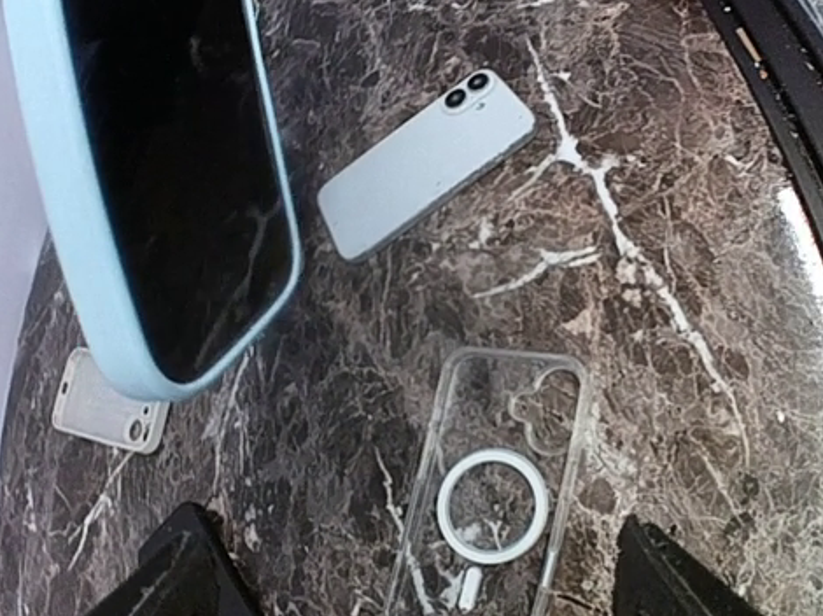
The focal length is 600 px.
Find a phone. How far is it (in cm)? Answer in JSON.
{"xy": [477, 123], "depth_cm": 36.3}
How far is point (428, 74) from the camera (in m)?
0.42
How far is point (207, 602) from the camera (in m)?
0.08
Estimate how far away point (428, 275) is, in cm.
34.1
